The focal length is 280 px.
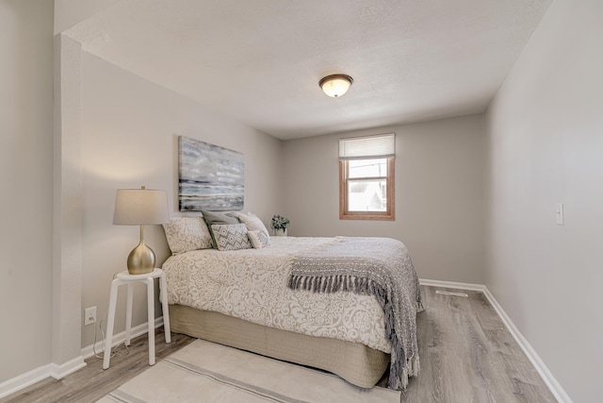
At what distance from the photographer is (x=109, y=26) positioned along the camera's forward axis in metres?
1.89

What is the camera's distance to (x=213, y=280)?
2.29m

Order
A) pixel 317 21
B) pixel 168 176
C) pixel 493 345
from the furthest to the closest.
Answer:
pixel 168 176
pixel 493 345
pixel 317 21

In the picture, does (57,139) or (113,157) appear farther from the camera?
(113,157)

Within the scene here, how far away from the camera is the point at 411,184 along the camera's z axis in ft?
13.5

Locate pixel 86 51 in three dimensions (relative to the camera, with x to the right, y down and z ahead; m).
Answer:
(-1.69, -1.17, 2.17)

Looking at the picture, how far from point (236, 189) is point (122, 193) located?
179cm

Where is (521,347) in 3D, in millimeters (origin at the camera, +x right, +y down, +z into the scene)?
(1720, 1141, 2162)

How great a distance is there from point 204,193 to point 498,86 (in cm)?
337

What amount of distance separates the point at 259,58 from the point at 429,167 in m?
2.87

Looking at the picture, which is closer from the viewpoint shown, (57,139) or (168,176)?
(57,139)

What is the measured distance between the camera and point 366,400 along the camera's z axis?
5.26 ft

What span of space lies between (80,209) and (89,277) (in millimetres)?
548

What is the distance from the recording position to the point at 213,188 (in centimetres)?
335

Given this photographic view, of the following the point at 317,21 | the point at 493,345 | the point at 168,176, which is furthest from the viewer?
the point at 168,176

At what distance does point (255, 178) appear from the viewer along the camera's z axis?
4.27 meters

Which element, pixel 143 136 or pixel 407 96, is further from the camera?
pixel 407 96

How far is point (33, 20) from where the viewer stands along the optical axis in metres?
1.84

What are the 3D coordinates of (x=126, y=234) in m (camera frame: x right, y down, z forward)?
(-1.54, 0.29, 2.44)

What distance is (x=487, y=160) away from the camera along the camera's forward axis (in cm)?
348

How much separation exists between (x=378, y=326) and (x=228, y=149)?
111 inches

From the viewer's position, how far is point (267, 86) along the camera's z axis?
282cm

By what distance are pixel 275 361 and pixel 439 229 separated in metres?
2.98
